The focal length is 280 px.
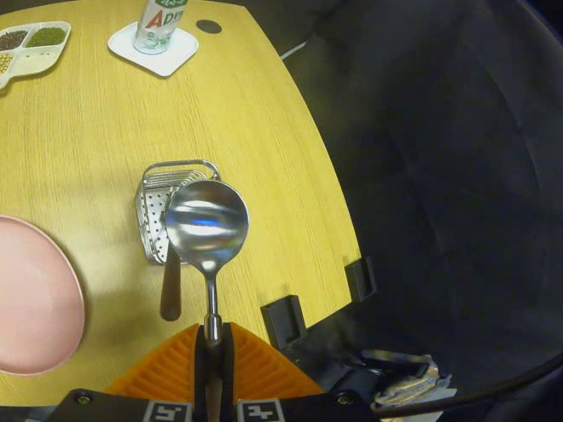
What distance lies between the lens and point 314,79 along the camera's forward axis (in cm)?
74.6

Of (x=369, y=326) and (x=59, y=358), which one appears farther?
(x=369, y=326)

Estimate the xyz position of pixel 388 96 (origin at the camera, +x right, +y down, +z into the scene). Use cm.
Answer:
(28.5, -32.3, 61.7)

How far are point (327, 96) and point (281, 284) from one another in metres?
0.627

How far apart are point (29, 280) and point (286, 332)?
33.3cm

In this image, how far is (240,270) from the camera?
35.3cm

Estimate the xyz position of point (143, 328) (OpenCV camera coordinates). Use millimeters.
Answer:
(-150, 156, 264)

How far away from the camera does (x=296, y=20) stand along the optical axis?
62.7 centimetres

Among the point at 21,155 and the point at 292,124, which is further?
the point at 292,124

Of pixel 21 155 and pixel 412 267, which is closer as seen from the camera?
pixel 21 155

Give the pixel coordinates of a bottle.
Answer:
(165,8)

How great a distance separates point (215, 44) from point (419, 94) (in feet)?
1.545

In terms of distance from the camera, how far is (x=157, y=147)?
330 mm

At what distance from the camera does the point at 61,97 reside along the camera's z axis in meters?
0.263

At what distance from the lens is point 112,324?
24.4cm

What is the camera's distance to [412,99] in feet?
1.888

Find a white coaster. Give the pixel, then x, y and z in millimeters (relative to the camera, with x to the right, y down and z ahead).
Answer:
[163,64], at (-172, -274, 360)

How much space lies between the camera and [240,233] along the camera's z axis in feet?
0.454

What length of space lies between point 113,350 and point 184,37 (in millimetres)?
581
